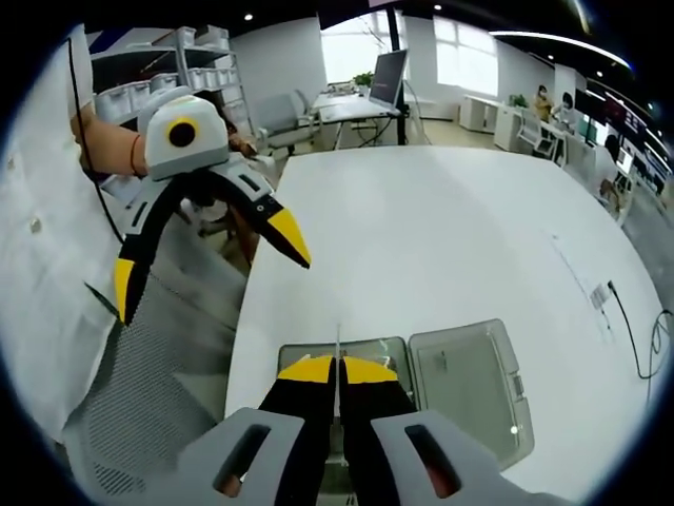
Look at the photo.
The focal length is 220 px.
Estimate the distance from the camera to the surface at (290, 115). Give it in cm. Tell me briefly.
Answer:
About 231.3cm from the camera.
Which one is more in the foreground, the surface at (212, 331) or the surface at (356, 362)? Answer in a sentence.
Answer:
The surface at (356, 362) is closer to the camera.
Which lies at the greater depth: the surface at (487, 148) or the surface at (495, 241)? Tell me briefly.
Answer:
The surface at (487, 148).
